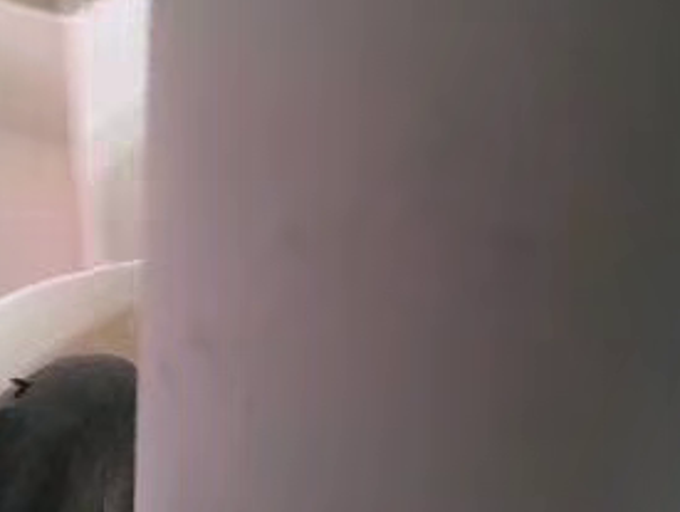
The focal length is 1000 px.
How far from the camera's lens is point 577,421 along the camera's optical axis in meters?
0.054

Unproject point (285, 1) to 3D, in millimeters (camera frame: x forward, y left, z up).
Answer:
(52, 3, 13)

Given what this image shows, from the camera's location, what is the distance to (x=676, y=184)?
49mm

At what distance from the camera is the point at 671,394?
5.3 centimetres

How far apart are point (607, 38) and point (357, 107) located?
0.040ft

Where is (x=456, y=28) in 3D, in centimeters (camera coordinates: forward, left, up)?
(4.8, -0.5, 1.1)

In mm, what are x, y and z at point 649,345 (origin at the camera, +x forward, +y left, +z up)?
(52, -15, -5)

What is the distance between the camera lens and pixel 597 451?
2.14 inches

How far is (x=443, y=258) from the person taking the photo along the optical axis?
5.2cm

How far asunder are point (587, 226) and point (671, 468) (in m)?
0.015

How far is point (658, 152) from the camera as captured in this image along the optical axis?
0.048 metres

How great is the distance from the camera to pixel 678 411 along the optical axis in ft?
0.175

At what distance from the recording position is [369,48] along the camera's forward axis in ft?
0.164

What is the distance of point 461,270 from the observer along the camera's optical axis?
2.05 inches
